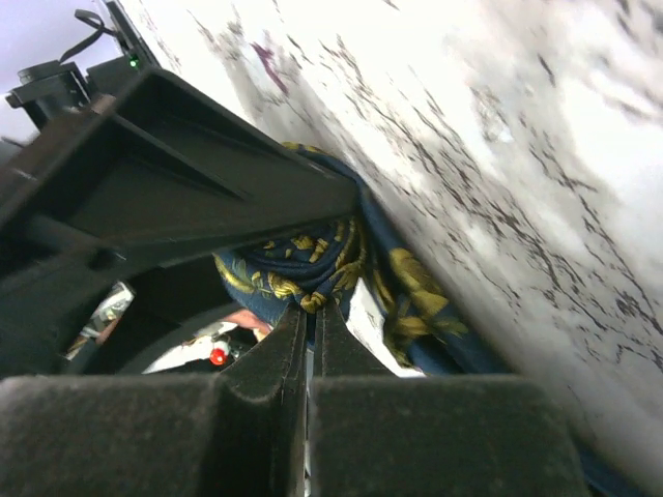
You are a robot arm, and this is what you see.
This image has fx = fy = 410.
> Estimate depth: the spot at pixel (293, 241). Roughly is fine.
14 cm.
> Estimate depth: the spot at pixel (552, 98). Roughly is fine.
7 cm.
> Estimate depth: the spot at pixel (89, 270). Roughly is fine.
11 cm.
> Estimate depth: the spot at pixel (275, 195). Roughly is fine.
13 cm.
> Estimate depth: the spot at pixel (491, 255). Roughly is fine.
10 cm.
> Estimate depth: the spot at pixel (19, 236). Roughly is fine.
10 cm.
